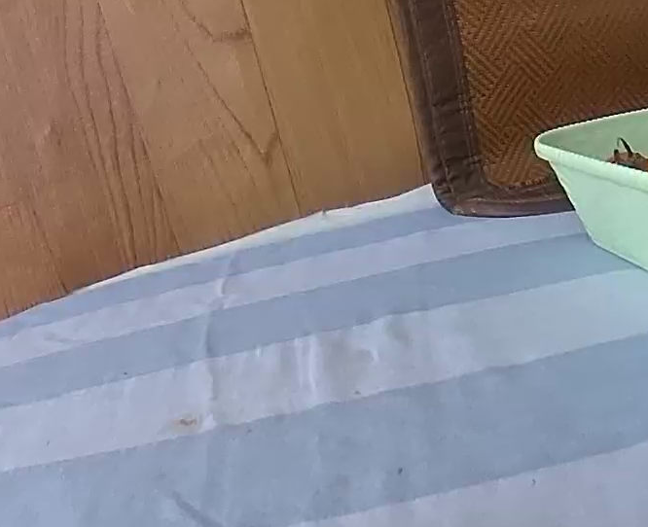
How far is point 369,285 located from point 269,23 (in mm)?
204

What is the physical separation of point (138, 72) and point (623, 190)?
320 mm

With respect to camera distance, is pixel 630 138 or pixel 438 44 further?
pixel 438 44

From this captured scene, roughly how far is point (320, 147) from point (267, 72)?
6.4 centimetres

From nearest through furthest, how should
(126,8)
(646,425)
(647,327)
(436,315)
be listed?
(646,425)
(647,327)
(436,315)
(126,8)

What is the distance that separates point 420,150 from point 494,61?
0.266ft

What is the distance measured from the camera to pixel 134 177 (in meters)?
0.492

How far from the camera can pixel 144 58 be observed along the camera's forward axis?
0.462 metres

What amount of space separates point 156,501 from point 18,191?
12.92 inches

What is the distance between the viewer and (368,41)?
46.9 centimetres

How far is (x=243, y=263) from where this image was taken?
45.8 centimetres

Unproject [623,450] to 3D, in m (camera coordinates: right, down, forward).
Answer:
(0.090, 0.054, 0.200)

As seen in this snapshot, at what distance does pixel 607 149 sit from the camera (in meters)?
0.373

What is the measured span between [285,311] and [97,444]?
11.9cm

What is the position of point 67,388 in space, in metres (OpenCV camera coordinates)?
(-0.125, 0.058, 0.334)

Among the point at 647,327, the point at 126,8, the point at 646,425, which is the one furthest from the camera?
the point at 126,8

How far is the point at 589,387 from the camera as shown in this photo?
23.5cm

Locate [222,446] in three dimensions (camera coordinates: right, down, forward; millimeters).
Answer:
(-37, 65, 253)

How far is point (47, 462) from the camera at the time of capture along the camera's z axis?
0.272 m

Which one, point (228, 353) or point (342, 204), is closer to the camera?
point (228, 353)

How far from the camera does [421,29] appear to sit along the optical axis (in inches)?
17.90

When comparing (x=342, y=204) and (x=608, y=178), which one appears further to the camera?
(x=342, y=204)

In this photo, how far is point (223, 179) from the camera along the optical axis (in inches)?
19.63
